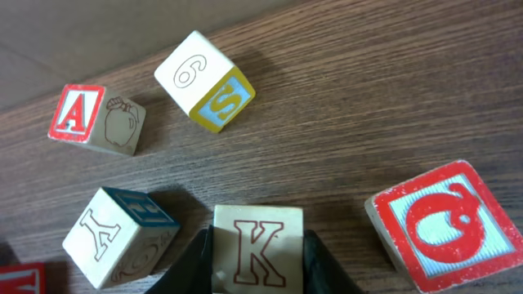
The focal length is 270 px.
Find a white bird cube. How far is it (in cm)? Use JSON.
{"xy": [200, 77], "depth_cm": 11.4}
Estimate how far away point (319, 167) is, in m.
0.12
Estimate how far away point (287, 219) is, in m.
0.09
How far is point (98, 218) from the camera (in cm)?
11.0
